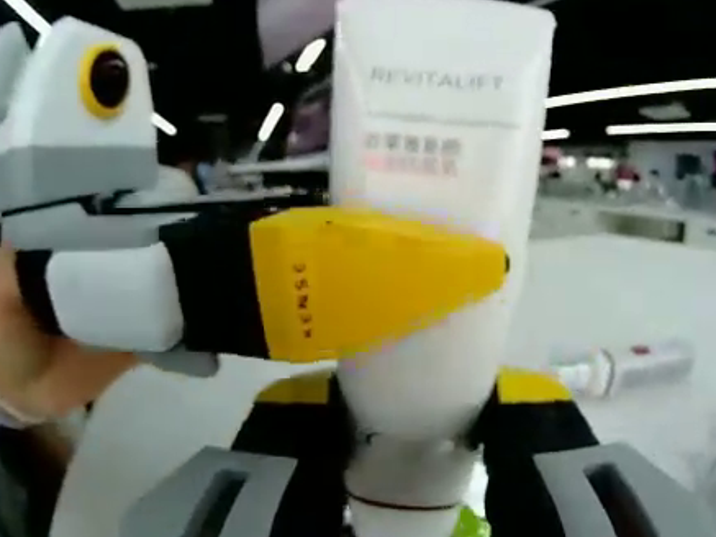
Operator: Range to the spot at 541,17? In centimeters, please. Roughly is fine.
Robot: 5
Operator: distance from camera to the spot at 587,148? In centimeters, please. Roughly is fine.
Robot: 411
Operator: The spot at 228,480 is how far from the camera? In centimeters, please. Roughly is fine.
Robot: 6
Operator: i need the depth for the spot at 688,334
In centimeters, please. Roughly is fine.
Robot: 22
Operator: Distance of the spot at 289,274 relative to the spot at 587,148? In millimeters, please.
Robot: 5548
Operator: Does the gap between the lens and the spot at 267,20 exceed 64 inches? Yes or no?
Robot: No
